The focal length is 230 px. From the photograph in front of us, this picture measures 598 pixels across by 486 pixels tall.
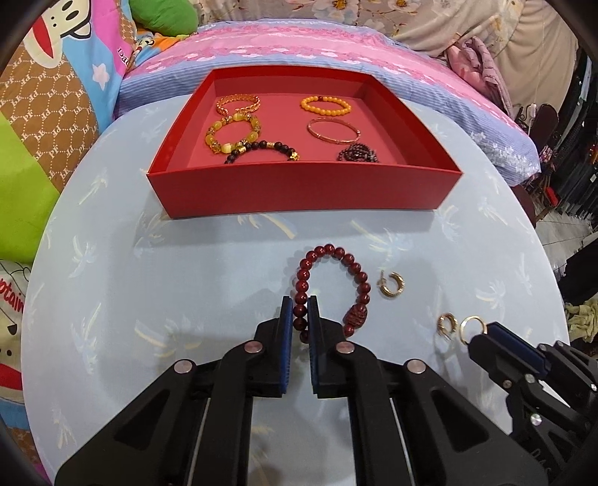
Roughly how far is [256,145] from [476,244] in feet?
0.799

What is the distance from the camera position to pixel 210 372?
2.80 inches

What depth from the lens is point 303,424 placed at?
0.103 m

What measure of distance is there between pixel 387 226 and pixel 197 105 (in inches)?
9.32

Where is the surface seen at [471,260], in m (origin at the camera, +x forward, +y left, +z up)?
(0.171, -0.162, -0.017)

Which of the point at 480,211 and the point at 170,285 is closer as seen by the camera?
the point at 170,285

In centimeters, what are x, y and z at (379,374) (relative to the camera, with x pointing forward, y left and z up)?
(6.3, -2.6, -4.3)

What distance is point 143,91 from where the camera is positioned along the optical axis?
29.9cm

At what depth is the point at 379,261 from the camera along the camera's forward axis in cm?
16.3

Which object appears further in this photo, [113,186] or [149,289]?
[113,186]

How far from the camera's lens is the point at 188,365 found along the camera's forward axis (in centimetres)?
6.7

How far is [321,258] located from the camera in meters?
0.160

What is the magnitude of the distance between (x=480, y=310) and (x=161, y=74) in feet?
1.907

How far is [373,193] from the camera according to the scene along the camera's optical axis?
0.166 metres

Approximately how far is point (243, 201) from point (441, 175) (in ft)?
0.508

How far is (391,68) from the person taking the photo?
0.388 meters

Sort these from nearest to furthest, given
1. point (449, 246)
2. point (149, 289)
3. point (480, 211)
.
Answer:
point (149, 289) < point (449, 246) < point (480, 211)

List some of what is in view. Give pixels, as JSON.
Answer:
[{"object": "dark red bead bracelet", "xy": [329, 288]}]
